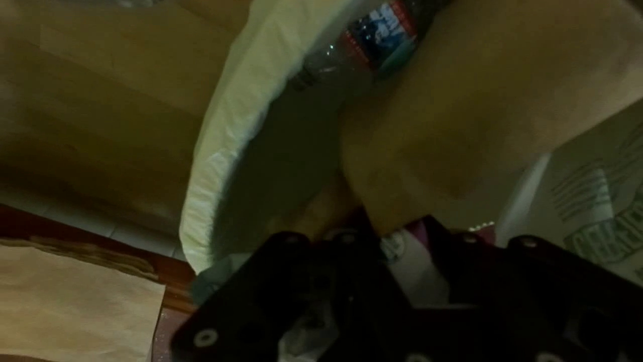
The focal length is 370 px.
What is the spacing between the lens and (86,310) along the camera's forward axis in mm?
296

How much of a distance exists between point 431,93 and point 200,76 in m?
0.266

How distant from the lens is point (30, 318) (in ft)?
0.992

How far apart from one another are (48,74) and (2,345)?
245 millimetres

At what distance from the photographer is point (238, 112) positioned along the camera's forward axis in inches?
4.92

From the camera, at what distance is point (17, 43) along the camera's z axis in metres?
0.321

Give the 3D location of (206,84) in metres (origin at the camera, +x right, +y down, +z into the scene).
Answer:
(-0.108, -0.090, 0.339)

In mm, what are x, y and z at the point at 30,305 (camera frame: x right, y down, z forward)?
(-232, 97, 292)

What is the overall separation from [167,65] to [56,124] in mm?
146

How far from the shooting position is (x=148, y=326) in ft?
1.015

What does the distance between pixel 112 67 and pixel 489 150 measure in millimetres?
337

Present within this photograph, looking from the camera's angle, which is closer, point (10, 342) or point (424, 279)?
point (424, 279)

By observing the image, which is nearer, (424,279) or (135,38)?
(424,279)

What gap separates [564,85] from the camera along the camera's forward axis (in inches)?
4.18

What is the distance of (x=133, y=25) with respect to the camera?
1.008ft

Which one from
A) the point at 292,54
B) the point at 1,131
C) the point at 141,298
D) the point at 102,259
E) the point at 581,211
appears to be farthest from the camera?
the point at 1,131

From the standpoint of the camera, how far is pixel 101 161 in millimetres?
400

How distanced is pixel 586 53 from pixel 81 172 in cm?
46.2

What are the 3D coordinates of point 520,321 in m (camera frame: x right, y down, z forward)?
(0.043, 0.030, 0.080)

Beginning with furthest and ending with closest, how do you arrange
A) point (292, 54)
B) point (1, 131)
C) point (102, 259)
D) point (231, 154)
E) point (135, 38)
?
point (1, 131)
point (135, 38)
point (102, 259)
point (231, 154)
point (292, 54)

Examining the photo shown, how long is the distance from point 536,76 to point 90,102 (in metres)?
0.381

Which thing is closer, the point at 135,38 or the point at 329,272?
the point at 329,272

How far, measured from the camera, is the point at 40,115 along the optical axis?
36.7 centimetres
